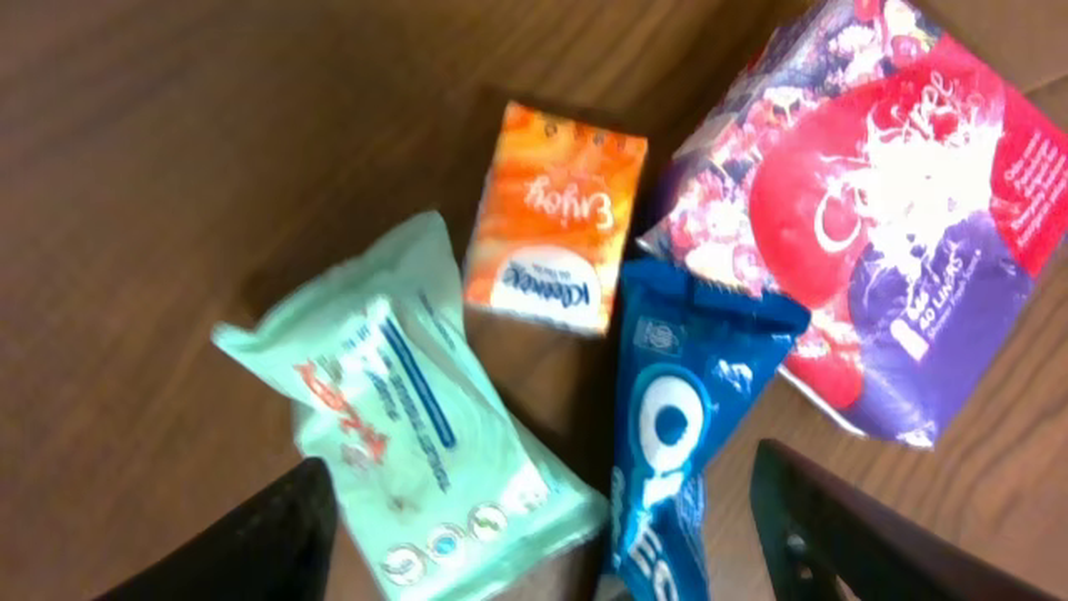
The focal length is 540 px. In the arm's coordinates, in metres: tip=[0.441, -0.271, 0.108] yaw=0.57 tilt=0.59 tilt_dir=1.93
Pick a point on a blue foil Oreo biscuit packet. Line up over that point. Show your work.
Blue foil Oreo biscuit packet: at (710, 336)
Where the gripper would land: (492, 439)
Offset right in the picture ≈ 0.069 m
Offset up in the picture ≈ 0.034 m
Picture right, in the arm's axes = (cos(yaw), sin(yaw)) = (cos(0.57), sin(0.57)) = (0.842, 0.540)
Picture up, in the arm's axes = (-sin(yaw), cos(yaw)) = (-0.540, 0.842)
Move = offset right × picture right + offset up × picture up = 0.069 × (0.842, 0.540) + 0.034 × (-0.540, 0.842) = (0.040, 0.066) m
New position = tip + move = (0.441, -0.271) + (0.040, 0.066) = (0.481, -0.205) m
Length of the move = √(0.040² + 0.066²) = 0.077 m
Lined up to begin with (within 0.02 m)? 0.077 ≥ 0.02, so no
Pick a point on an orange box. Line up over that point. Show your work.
Orange box: at (564, 169)
Where the gripper would land: (492, 439)
Offset right in the picture ≈ 0.022 m
Offset up in the picture ≈ 0.092 m
Picture right, in the arm's axes = (cos(yaw), sin(yaw)) = (cos(0.57), sin(0.57)) = (0.842, 0.540)
Picture up, in the arm's axes = (-sin(yaw), cos(yaw)) = (-0.540, 0.842)
Move = offset right × picture right + offset up × picture up = 0.022 × (0.842, 0.540) + 0.092 × (-0.540, 0.842) = (-0.031, 0.089) m
New position = tip + move = (0.441, -0.271) + (-0.031, 0.089) = (0.410, -0.182) m
Length of the move = √((-0.031)² + 0.089²) = 0.094 m
Lined up to begin with (within 0.02 m)? 0.094 ≥ 0.02, so no
